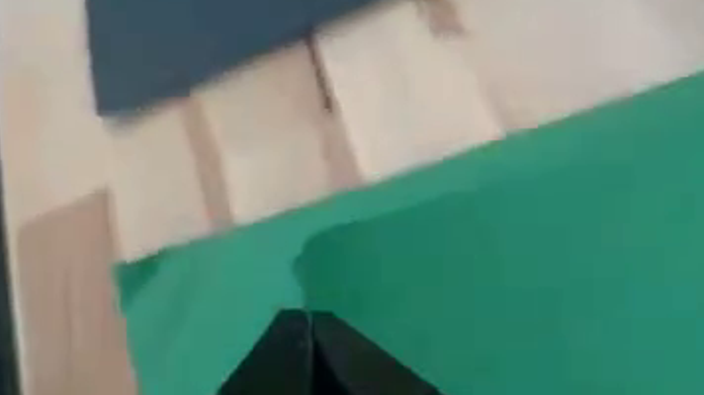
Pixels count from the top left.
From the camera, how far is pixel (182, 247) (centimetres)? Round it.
21 cm

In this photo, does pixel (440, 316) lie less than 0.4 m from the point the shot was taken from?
Yep

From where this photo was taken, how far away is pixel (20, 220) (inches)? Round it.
9 in

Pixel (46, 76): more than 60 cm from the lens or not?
Nope

